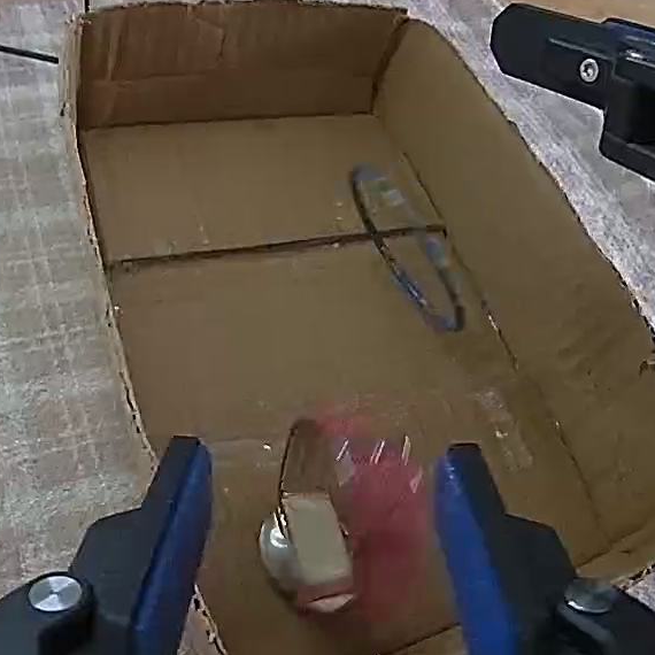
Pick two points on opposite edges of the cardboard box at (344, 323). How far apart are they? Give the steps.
True size ≈ 18.0 cm
Edge pixels: (126, 381), (603, 256)
Apparent size = √((603 − 126)² + (381 − 256)²) = 493 px
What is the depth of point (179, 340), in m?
0.251
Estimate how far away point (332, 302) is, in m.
0.279
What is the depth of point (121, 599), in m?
0.075
